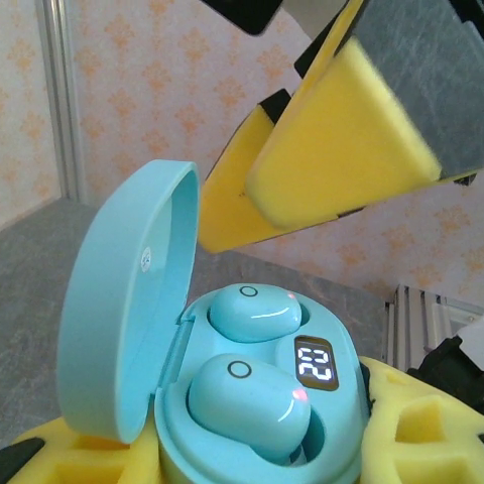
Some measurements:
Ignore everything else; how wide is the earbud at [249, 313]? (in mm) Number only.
20
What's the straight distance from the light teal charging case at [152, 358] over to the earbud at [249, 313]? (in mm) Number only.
22
